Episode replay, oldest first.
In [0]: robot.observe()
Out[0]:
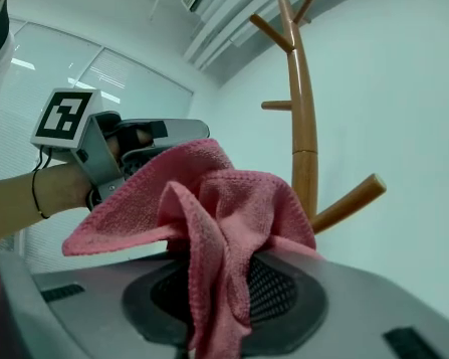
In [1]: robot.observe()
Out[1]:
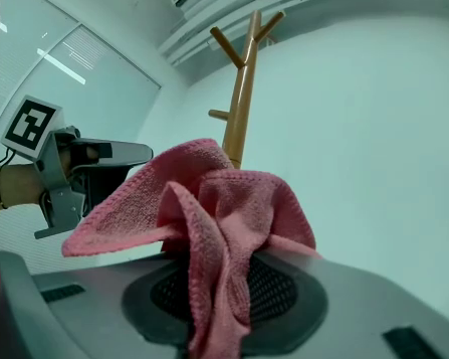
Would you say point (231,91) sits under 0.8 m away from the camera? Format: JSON {"result": false}
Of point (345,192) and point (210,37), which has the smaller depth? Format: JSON {"result": "point (345,192)"}
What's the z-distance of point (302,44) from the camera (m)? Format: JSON {"result_m": 0.782}
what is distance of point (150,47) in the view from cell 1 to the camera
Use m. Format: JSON {"result_m": 1.138}
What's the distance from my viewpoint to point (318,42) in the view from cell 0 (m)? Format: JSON {"result_m": 0.651}
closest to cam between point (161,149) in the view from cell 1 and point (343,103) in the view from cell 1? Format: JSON {"result": "point (343,103) in the view from cell 1"}
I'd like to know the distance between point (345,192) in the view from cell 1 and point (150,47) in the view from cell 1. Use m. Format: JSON {"result_m": 1.944}
